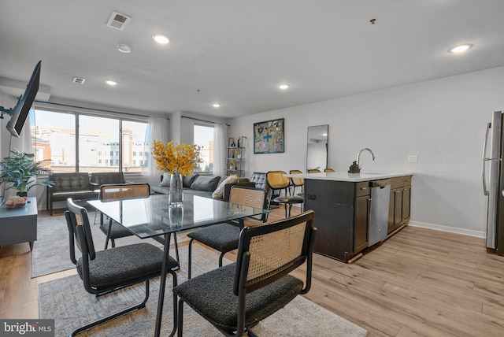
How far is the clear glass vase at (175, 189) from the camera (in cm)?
192.9
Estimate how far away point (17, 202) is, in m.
2.953
